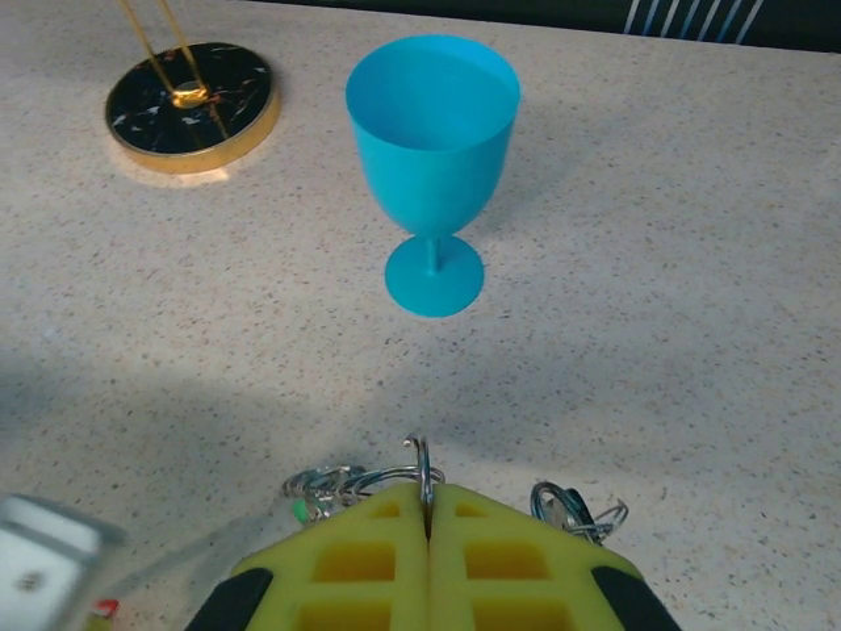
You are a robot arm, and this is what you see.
(1) lateral offset of the blue cup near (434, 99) from the gripper fingers?
Solution: Right by 0.4 centimetres
(2) Which one, up or down in the camera frame, makes the tool point straight at the blue cup?
Solution: Up
